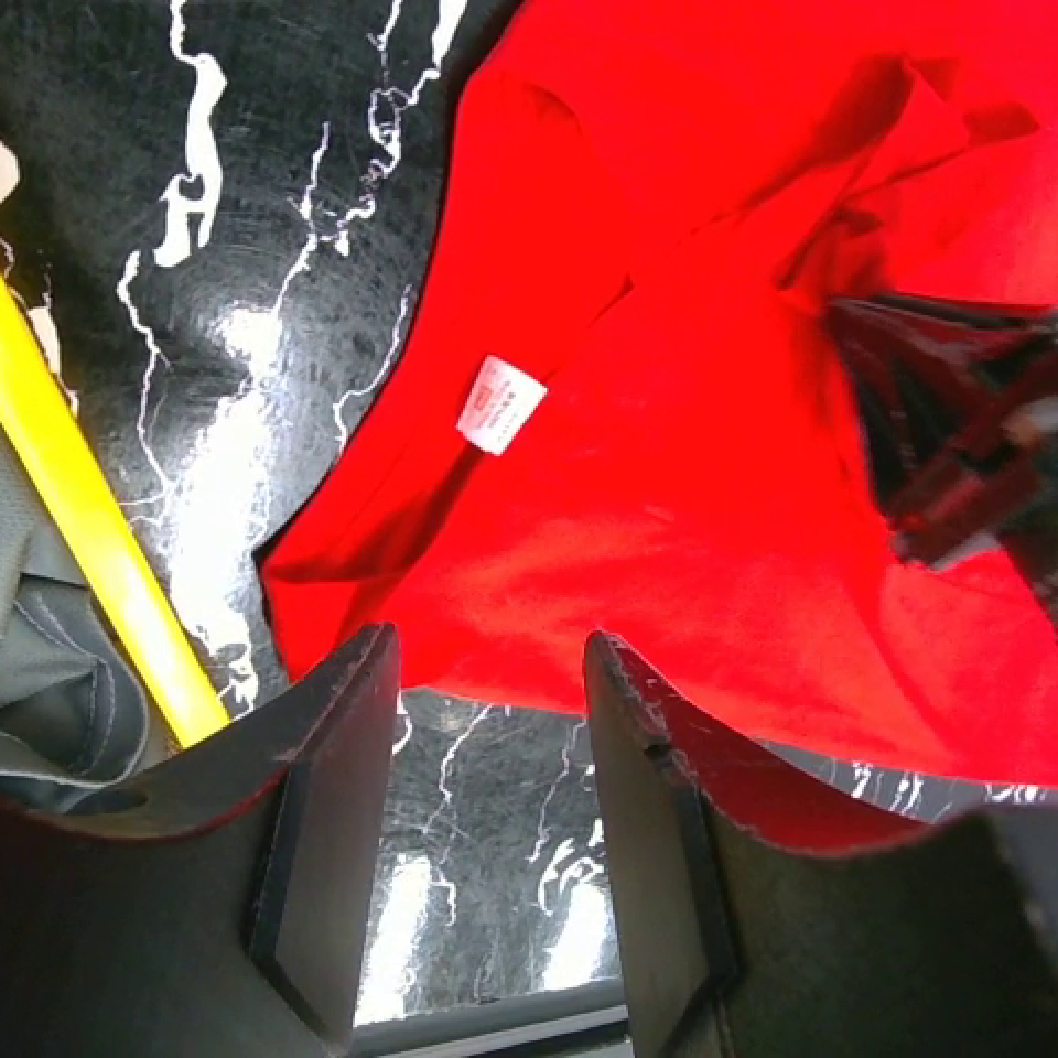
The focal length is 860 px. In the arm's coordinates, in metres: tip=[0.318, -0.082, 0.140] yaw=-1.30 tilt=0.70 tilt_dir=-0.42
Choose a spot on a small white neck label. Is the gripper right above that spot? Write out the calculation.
Small white neck label: pixel (505, 395)
Going straight down, the gripper lands at: (287, 467)
Error right in the picture ≈ 0.064 m
Error up in the picture ≈ 0.020 m
Picture right, in the arm's axes = (cos(yaw), sin(yaw)) = (cos(-1.30), sin(-1.30)) = (0.267, -0.964)
Picture up, in the arm's axes = (-sin(yaw), cos(yaw)) = (0.964, 0.267)
Move = error right × picture right + error up × picture up = 0.064 × (0.267, -0.964) + 0.020 × (0.964, 0.267) = (0.036, -0.056) m
Goal = tip + move = (0.318, -0.082) + (0.036, -0.056) = (0.354, -0.138) m
Distance to move = √(0.036² + (-0.056)²) = 0.067 m
Lined up (within 0.02 m)? 0.067 ≥ 0.02, so no
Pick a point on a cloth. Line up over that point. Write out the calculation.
Cloth: pixel (686, 170)
Going straight down, the gripper lands at: (287, 467)
Error right in the picture ≈ 0.135 m
Error up in the picture ≈ 0.087 m
Picture right, in the arm's axes = (cos(yaw), sin(yaw)) = (cos(-1.30), sin(-1.30)) = (0.267, -0.964)
Picture up, in the arm's axes = (-sin(yaw), cos(yaw)) = (0.964, 0.267)
Move = error right × picture right + error up × picture up = 0.135 × (0.267, -0.964) + 0.087 × (0.964, 0.267) = (0.120, -0.107) m
Goal = tip + move = (0.318, -0.082) + (0.120, -0.107) = (0.438, -0.189) m
Distance to move = √(0.120² + (-0.107)²) = 0.161 m
Lined up before moving (within 0.02 m)? 0.161 ≥ 0.02, so no
